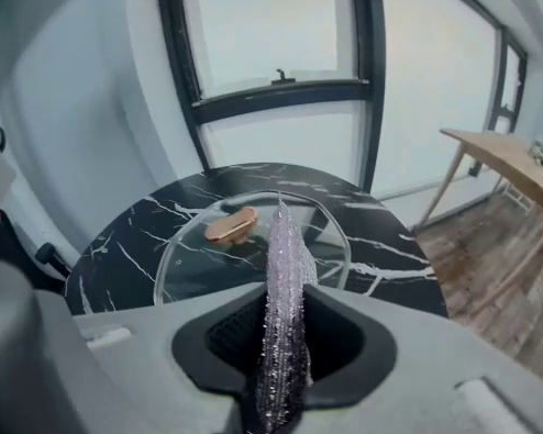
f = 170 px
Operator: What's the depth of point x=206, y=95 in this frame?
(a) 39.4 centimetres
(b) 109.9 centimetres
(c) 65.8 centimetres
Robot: c
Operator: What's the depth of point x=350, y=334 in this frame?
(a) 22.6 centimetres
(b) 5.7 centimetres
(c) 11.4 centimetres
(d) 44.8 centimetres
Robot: b
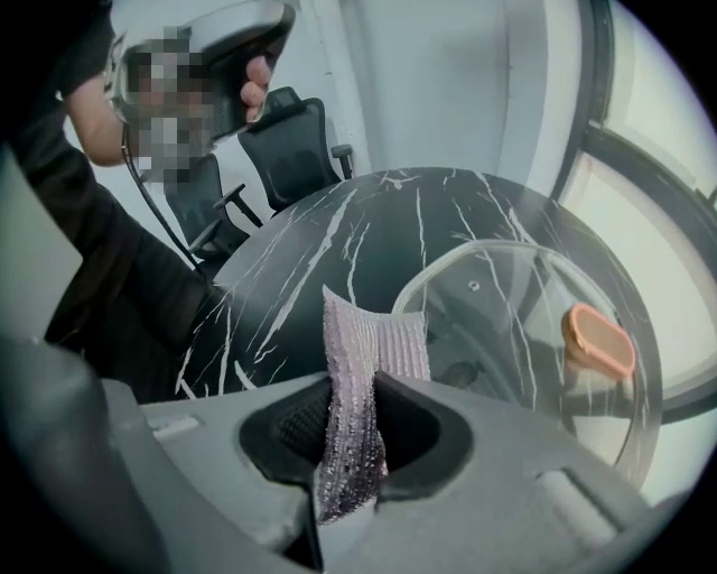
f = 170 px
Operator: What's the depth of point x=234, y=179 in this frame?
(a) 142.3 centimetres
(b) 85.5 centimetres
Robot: b
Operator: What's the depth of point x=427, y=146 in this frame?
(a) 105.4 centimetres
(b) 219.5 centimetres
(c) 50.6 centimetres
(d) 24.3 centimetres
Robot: c
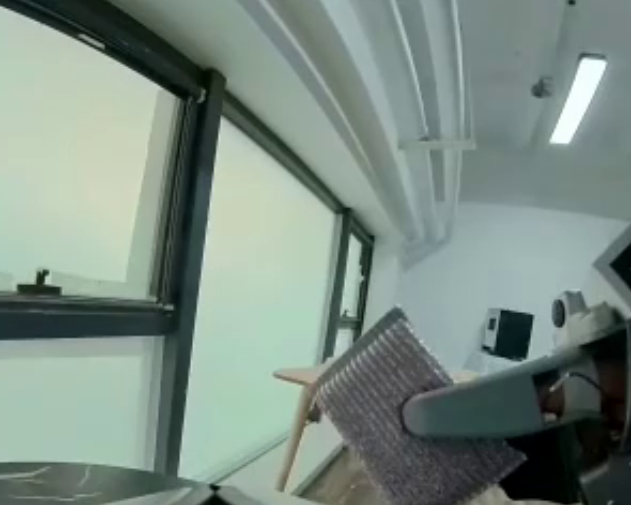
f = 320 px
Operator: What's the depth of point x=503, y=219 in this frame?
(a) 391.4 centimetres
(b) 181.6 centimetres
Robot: a
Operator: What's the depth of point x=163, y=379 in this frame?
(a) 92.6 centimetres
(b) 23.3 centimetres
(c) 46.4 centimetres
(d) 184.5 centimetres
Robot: a
